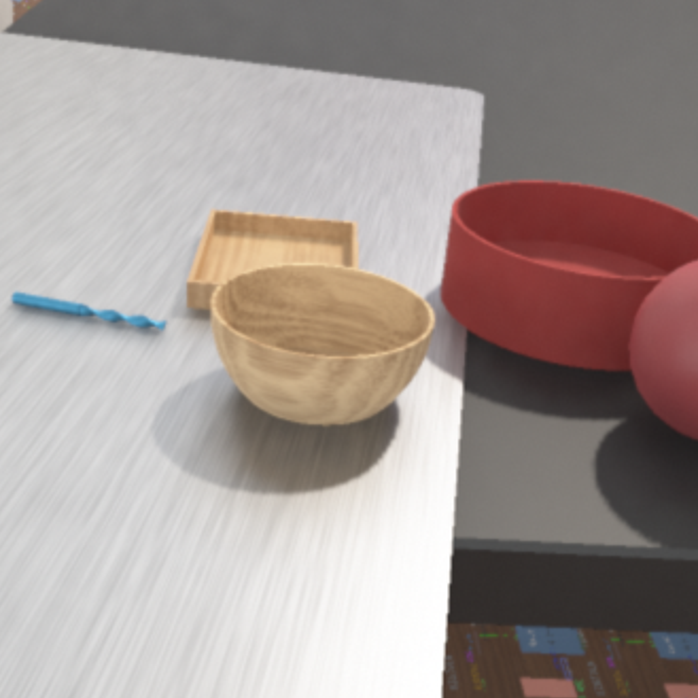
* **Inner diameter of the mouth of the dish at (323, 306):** 0.065 m
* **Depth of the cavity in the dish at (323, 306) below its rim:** 0.026 m
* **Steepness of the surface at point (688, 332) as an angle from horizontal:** 64 degrees
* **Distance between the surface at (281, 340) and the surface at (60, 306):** 0.077 m
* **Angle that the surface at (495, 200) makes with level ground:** 90 degrees
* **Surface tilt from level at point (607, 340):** 90 degrees
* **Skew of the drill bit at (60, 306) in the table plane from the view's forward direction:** 80 degrees
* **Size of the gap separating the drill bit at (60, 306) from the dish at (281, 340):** 0.030 m
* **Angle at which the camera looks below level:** 27 degrees
